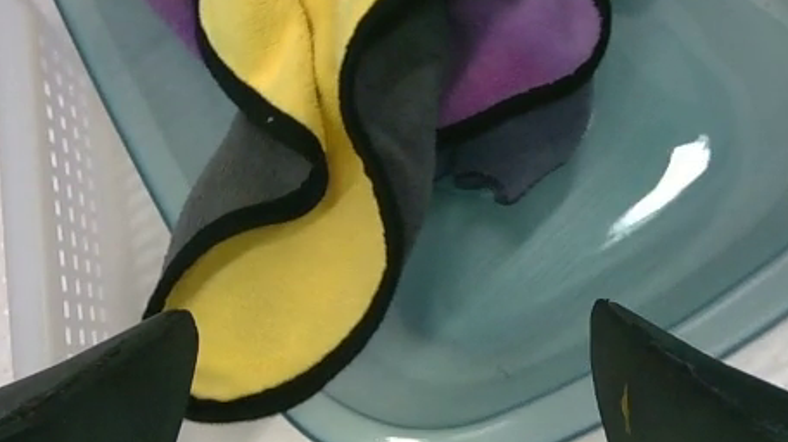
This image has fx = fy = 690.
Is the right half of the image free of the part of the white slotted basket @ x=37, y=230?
yes

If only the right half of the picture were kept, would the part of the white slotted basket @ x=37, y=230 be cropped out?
yes

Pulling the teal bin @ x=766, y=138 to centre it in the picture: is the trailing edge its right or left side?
right

